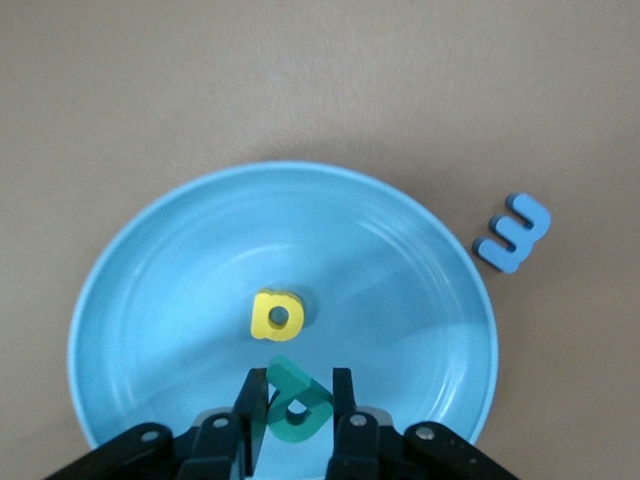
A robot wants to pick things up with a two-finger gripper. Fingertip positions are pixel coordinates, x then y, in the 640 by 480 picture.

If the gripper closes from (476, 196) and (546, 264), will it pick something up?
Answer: Yes

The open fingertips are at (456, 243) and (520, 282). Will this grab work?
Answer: No

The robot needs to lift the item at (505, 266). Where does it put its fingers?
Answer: [[476, 206], [544, 257]]

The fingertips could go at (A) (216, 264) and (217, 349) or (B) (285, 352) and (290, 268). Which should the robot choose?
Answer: B

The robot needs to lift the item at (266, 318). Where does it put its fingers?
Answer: [[232, 308], [327, 313]]

